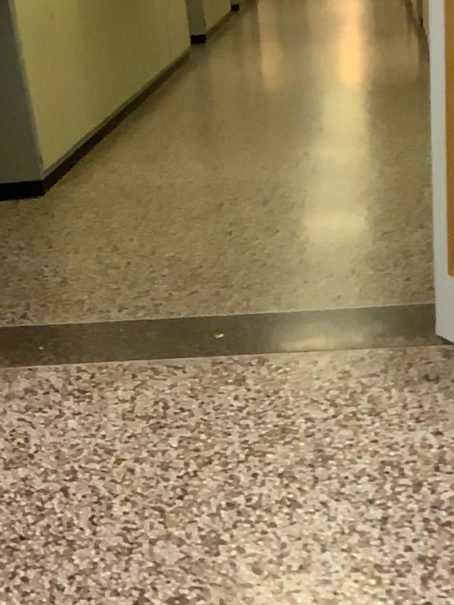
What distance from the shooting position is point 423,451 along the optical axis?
9.54 feet

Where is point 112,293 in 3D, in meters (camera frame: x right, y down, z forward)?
(-0.49, -0.04, 4.40)

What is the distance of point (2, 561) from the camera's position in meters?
2.62

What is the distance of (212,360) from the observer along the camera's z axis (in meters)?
3.66

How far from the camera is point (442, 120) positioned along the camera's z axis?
341 cm

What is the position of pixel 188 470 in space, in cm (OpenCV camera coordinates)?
(-11, 49, 295)

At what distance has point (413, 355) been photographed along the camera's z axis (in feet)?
11.6

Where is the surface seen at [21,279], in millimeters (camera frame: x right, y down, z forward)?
(-932, -105, 4683)

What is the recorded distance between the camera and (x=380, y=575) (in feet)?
7.85

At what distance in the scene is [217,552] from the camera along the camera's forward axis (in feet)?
8.40

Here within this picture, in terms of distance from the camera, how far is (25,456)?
3.14 m

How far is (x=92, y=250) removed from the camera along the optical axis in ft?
16.3
